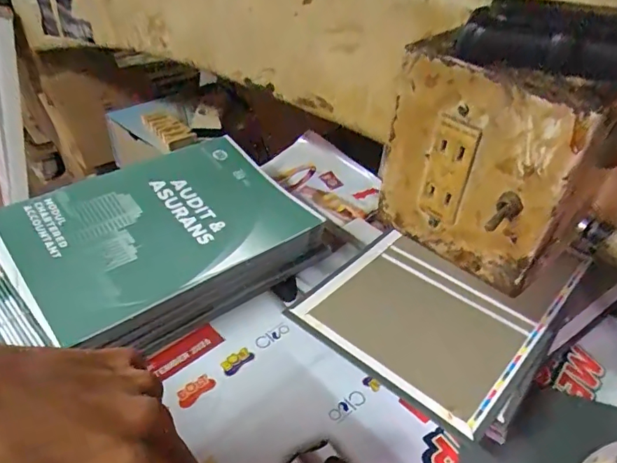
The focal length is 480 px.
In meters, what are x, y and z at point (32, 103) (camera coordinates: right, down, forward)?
(-0.679, -0.313, 1.184)

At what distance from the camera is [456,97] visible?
0.288m

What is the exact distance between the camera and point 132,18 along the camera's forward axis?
0.872 meters

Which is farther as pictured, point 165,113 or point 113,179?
point 165,113

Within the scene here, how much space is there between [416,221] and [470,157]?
0.234 feet

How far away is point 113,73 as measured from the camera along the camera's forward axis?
93.6 centimetres

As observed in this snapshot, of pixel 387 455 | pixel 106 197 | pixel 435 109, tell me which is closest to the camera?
pixel 435 109

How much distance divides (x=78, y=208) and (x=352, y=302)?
1.110ft

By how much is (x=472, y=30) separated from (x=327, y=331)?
0.295 m

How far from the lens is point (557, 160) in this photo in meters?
0.259

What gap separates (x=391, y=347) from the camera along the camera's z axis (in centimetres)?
55.4

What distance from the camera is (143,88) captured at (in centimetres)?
97.5

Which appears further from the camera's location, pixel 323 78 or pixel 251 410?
pixel 323 78

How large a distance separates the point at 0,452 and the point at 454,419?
1.128 feet

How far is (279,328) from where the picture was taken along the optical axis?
517 mm

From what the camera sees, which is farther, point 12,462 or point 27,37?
point 27,37

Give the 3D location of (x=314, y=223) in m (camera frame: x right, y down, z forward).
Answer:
(0.006, -0.008, 0.562)

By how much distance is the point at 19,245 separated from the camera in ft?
1.657

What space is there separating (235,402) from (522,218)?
0.306 meters

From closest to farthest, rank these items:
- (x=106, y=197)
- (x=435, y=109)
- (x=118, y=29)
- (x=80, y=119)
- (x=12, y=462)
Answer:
(x=12, y=462), (x=435, y=109), (x=106, y=197), (x=118, y=29), (x=80, y=119)

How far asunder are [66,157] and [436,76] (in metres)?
1.168

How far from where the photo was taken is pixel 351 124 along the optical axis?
20.40 inches

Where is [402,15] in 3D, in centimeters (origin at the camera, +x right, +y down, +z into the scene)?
(7.5, -17.3, 40.0)
